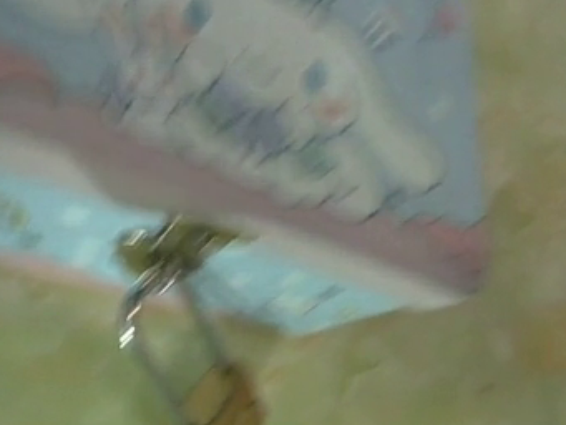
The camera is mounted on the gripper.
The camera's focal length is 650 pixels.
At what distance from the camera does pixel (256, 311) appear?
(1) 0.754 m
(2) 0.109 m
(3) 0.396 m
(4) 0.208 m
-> 4
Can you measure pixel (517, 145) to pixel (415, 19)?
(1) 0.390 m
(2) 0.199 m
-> 2
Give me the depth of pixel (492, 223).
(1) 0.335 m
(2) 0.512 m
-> 1
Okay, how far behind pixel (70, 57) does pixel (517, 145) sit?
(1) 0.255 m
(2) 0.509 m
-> 1
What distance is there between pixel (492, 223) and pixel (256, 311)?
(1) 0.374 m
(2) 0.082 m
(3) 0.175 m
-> 3
